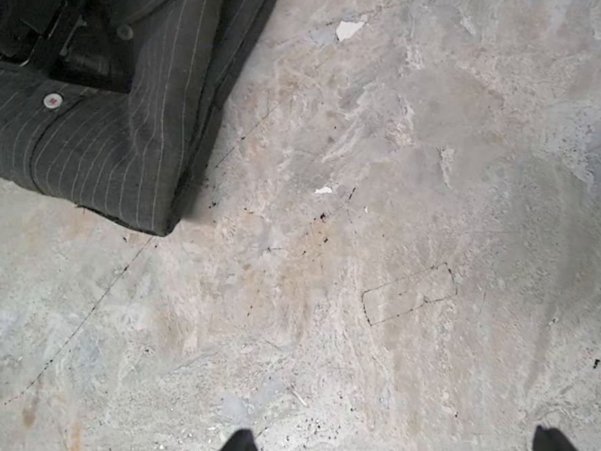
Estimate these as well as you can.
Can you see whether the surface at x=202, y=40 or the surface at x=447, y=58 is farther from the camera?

The surface at x=202, y=40

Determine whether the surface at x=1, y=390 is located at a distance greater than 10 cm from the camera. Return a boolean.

True

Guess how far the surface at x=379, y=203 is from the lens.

Approx. 28.0 cm

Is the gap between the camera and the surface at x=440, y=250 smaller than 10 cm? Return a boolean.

False

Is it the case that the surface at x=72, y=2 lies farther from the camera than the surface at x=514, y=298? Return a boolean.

True

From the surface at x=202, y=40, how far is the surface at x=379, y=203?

Approx. 16.4 cm

